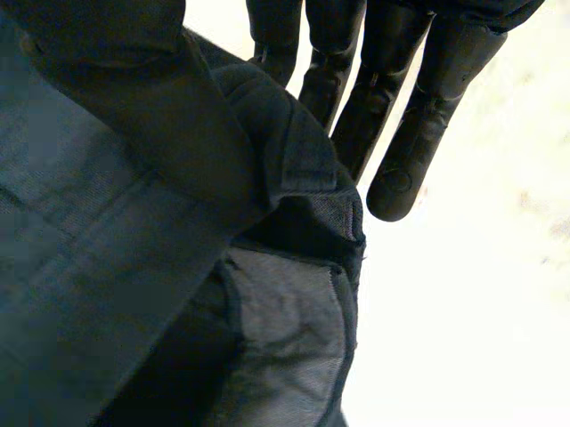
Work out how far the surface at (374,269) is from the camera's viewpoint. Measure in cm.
53.2cm.
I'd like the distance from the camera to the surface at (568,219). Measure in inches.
19.8in.
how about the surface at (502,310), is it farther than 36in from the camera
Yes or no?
No.
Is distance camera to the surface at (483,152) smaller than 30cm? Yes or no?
No.
